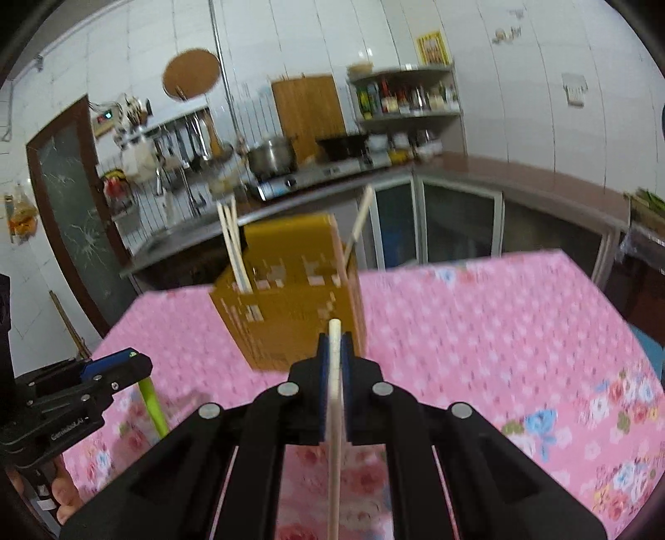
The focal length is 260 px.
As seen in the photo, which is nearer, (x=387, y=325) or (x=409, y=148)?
(x=387, y=325)

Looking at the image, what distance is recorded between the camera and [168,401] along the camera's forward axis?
0.271 m

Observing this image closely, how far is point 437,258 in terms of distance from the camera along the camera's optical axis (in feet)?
4.612

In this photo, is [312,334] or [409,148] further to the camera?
[409,148]

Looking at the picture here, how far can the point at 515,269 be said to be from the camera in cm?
37.3

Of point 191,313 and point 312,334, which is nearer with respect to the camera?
point 312,334

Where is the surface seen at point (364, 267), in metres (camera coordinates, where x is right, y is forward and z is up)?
(0.178, 1.458, 0.031)

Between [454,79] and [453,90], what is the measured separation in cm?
8.1

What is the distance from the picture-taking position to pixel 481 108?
1.141 m

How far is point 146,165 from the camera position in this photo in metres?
1.020

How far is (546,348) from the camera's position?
228 mm

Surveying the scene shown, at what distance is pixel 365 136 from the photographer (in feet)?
4.111

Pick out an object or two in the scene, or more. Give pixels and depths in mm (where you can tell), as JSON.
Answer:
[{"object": "green handle", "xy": [153, 402], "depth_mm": 139}, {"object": "caddy", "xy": [291, 299], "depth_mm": 234}, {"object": "spice shelf", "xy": [409, 99], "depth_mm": 1357}, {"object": "pale wooden chopstick", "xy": [334, 436]}]

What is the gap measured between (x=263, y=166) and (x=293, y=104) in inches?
23.36

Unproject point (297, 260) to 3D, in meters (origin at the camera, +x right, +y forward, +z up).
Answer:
(-0.042, 0.299, 0.015)

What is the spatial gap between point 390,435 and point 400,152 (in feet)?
5.233

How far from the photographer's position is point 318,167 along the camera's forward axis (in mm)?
1117

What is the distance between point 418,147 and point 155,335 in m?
1.764
